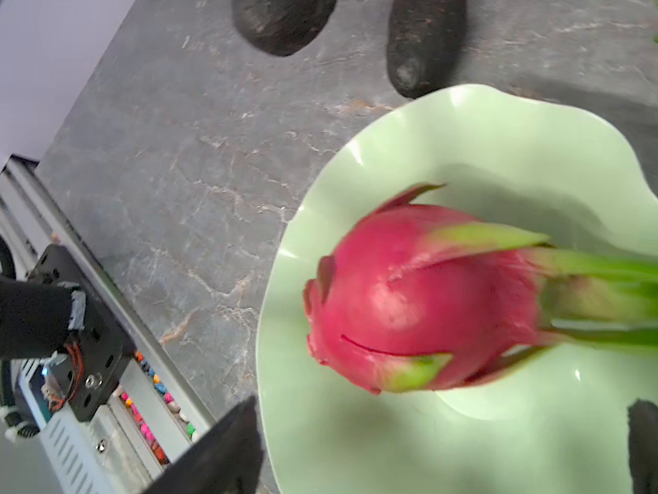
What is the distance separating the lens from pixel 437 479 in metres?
0.229

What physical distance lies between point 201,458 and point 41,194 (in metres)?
0.643

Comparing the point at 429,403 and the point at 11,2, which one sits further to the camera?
the point at 11,2

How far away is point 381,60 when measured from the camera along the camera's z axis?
334 mm

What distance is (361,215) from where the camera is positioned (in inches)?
10.42

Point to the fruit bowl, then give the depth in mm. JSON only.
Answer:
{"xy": [485, 481], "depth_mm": 217}

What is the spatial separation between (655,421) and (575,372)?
0.461 feet

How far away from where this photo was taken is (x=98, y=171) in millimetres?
563

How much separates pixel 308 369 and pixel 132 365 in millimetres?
244

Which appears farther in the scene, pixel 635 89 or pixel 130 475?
pixel 130 475

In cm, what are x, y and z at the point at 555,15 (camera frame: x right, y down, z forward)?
(15.1, -14.6, 24.5)

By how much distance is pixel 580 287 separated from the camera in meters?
0.168

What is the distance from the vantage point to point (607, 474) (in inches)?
6.58

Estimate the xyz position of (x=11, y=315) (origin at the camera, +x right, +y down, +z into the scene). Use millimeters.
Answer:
(-251, 47, 444)

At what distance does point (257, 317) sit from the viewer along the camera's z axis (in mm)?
362

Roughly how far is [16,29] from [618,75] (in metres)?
0.706

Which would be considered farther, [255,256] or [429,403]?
[255,256]

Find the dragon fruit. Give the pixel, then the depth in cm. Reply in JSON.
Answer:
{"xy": [415, 298], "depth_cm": 18.2}

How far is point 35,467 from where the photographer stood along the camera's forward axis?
0.493m
